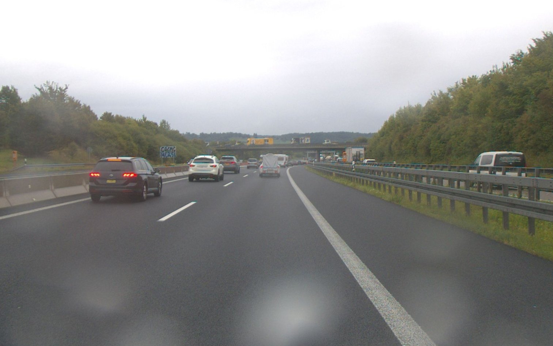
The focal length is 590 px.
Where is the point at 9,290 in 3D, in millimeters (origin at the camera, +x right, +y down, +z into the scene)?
(-3103, 1296, 6957)

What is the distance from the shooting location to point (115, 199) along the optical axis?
1880 centimetres

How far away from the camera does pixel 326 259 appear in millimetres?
9096

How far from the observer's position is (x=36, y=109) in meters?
70.5

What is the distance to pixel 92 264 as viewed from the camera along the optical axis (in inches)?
335

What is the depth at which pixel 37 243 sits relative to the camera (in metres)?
10.6

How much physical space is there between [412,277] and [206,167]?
2993cm

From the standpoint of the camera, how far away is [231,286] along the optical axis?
7220mm

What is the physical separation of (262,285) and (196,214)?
916cm

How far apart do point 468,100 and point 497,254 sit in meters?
73.4

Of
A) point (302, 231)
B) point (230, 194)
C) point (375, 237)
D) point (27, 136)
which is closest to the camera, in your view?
point (375, 237)

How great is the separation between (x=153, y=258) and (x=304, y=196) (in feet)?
50.3

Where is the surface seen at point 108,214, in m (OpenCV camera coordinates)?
(-4.49, 1.04, 15.84)

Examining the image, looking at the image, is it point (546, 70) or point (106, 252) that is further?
point (546, 70)

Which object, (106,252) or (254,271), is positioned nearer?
(254,271)

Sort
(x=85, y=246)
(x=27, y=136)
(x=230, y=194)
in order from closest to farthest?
(x=85, y=246)
(x=230, y=194)
(x=27, y=136)

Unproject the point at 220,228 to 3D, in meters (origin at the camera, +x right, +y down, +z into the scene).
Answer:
(-1.24, 1.16, 13.13)

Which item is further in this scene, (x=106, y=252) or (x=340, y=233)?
(x=340, y=233)

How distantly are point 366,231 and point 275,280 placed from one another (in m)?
5.32

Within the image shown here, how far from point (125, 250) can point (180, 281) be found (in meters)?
2.74

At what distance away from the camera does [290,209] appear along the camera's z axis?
1794 cm

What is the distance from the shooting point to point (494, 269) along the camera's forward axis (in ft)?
27.4

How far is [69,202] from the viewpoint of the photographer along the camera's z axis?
19.5 m
